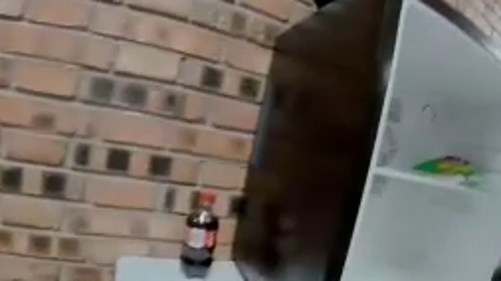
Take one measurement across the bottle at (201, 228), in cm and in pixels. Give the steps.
True size ≈ 14.6 cm
Edges: (194, 275), (207, 193)
Size in pixels = √((207 − 194)² + (275 − 193)²) = 83 px
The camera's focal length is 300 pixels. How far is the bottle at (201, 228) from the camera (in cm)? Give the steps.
Distance from the camera = focal length × true size ÷ size in pixels = 300 × 14.6 ÷ 83 = 52.8 cm
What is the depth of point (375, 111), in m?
0.29
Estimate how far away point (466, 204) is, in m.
0.53
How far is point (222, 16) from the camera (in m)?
0.52
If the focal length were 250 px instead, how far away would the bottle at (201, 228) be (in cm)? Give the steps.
Distance from the camera = focal length × true size ÷ size in pixels = 250 × 14.6 ÷ 83 = 44.0 cm
